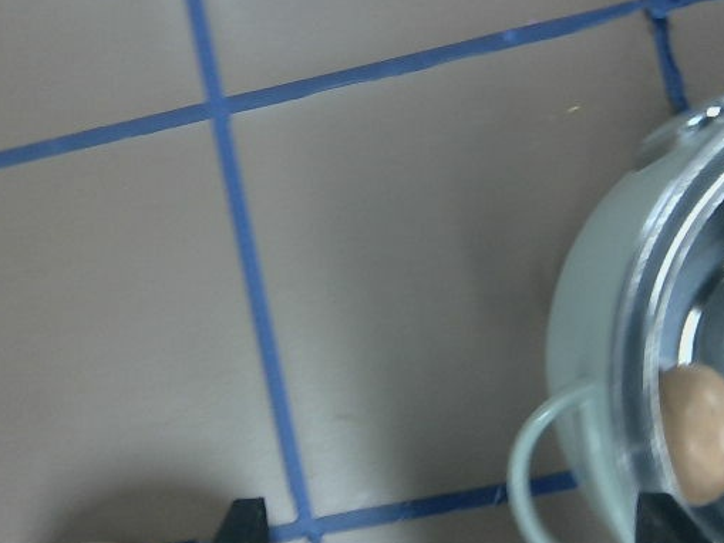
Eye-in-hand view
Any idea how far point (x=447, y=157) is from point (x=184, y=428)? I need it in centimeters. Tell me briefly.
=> About 20.9 centimeters.
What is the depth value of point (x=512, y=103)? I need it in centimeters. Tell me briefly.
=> 35.3 centimeters.
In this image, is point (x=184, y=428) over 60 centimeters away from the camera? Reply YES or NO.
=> NO
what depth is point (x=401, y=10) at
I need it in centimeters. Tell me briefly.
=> 36.3 centimeters or so.
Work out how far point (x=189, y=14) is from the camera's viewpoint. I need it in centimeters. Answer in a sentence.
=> That's 38.1 centimeters.
